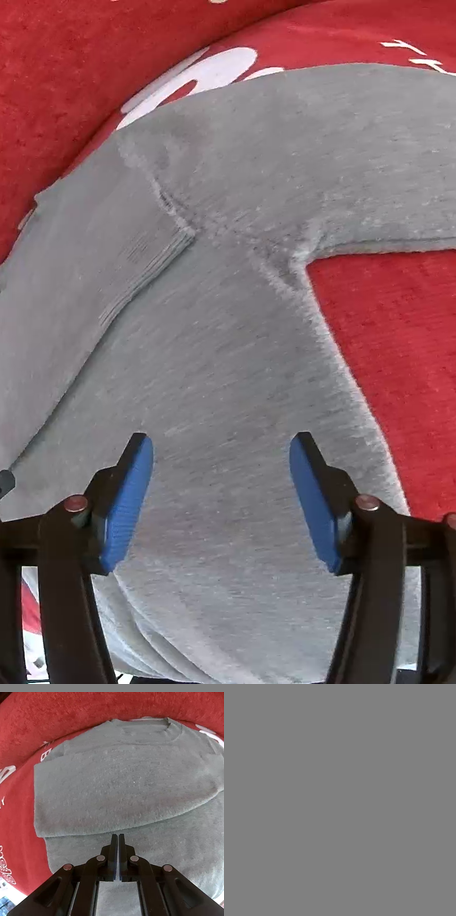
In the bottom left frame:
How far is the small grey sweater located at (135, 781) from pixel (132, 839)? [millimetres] 83 millimetres.
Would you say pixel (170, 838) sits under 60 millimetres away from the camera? No.
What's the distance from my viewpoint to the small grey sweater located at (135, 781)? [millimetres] 154 millimetres.
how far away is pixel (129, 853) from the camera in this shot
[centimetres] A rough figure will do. 9 centimetres.
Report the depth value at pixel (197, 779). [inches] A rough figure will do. 6 inches.
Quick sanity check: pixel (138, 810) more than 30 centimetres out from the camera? No.
